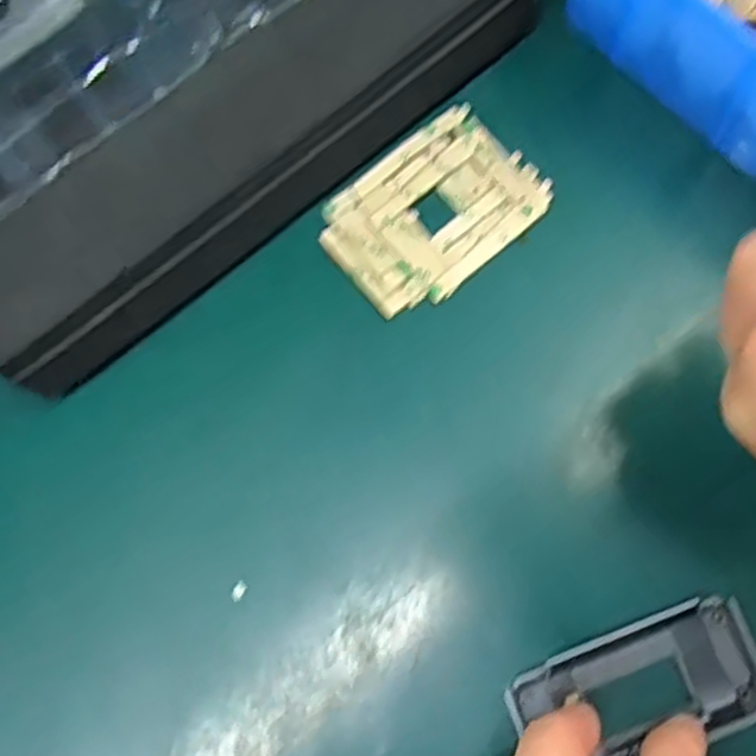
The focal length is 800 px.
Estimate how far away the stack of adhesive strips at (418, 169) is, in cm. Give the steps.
Edge pixels: (358, 289), (520, 152)
Actual size ≈ 7.5 cm
Apparent size = √((520 - 358)² + (289 - 152)²) = 212 px
Distance from the camera = focal length × actual size / apparent size = 800 × 7.5 / 212 = 28.3 cm
